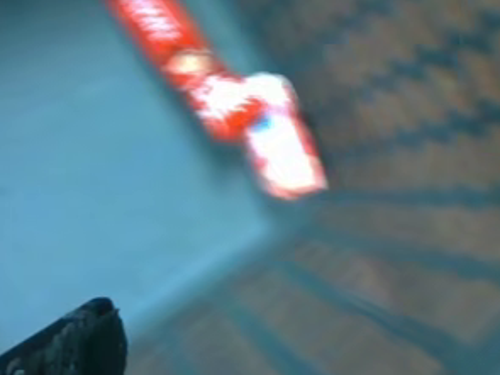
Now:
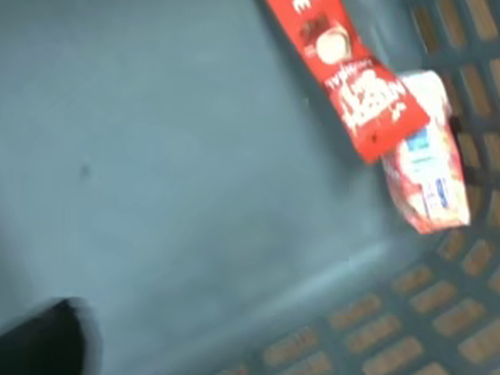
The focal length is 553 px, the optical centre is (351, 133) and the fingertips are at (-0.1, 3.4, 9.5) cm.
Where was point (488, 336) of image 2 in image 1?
[356, 272]
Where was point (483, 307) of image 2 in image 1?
[350, 252]
